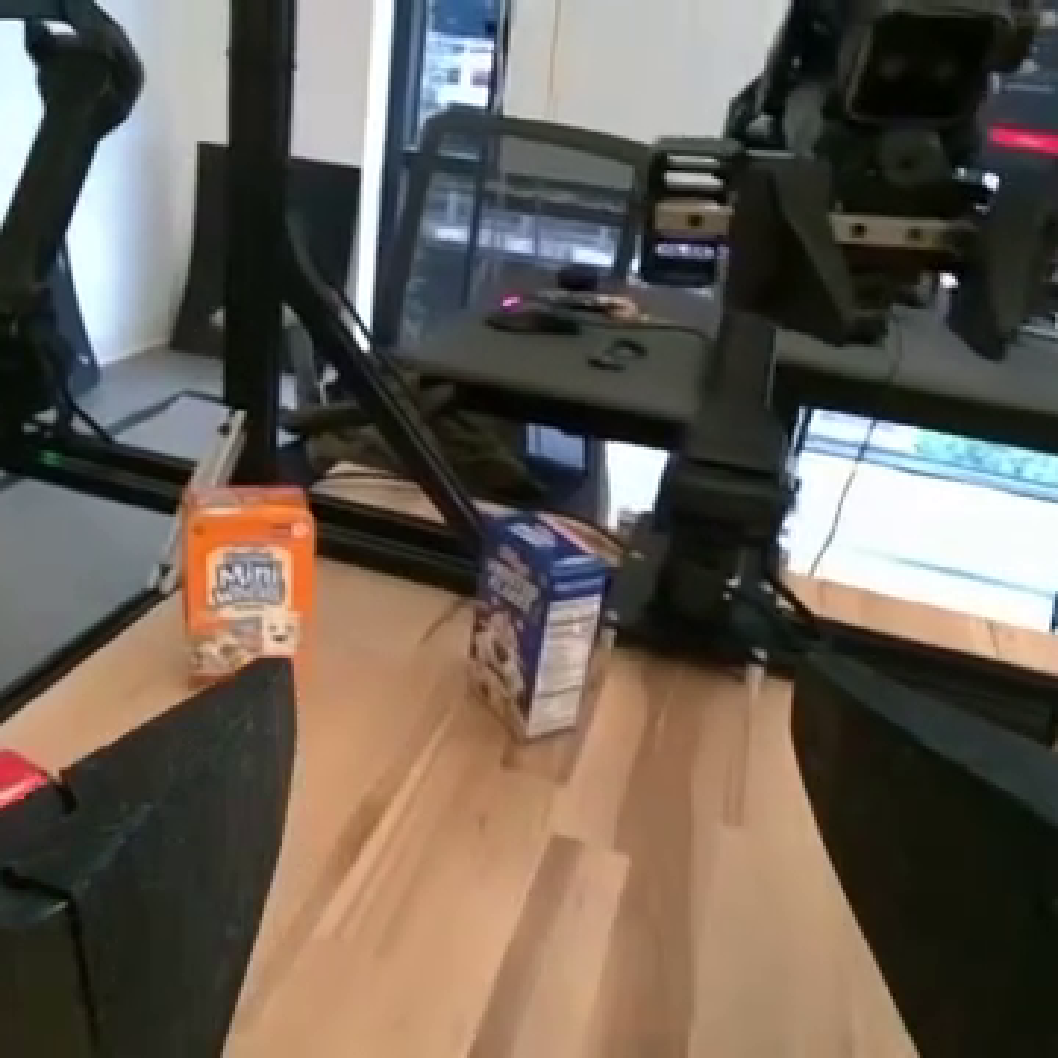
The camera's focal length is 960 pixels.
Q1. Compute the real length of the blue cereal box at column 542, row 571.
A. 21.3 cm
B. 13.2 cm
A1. B

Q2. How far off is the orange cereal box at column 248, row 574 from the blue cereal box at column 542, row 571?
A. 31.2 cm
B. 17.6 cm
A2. B

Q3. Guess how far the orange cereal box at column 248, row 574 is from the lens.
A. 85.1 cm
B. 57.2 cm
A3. B

